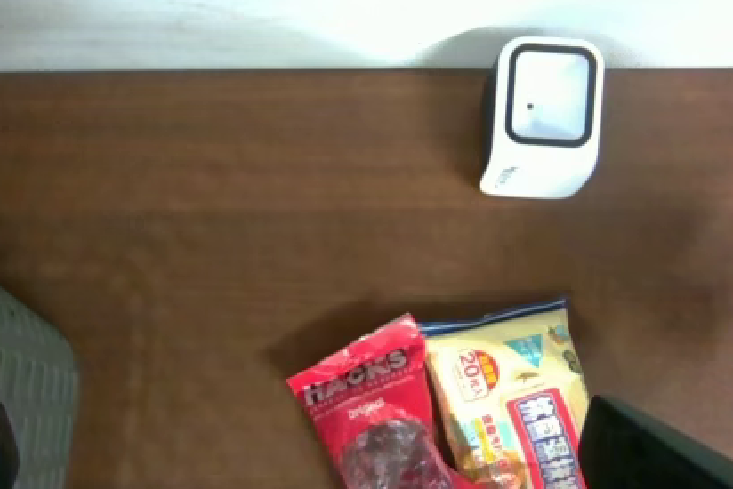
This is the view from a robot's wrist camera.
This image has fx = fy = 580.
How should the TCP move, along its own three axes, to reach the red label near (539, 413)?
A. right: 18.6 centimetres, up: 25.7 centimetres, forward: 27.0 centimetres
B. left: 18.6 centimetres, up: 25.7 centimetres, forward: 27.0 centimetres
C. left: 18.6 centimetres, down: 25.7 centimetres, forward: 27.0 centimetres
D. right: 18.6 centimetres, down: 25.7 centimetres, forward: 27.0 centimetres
D
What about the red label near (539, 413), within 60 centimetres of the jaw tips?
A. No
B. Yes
B
